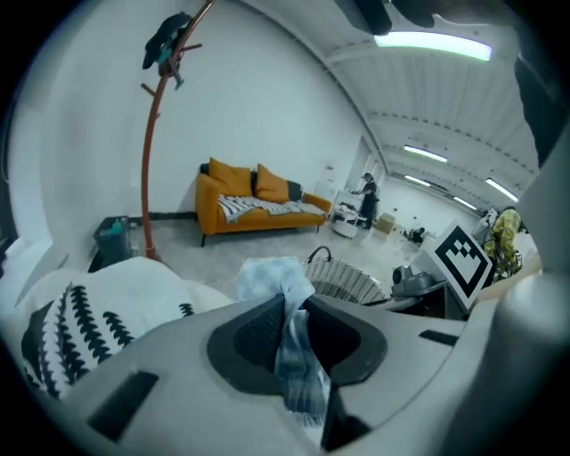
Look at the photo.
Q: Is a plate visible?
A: nope
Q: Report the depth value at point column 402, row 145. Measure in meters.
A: 3.05 metres
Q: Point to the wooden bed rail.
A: I don't see a wooden bed rail.
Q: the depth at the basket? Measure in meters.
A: 0.62 metres
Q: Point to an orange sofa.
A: column 258, row 219
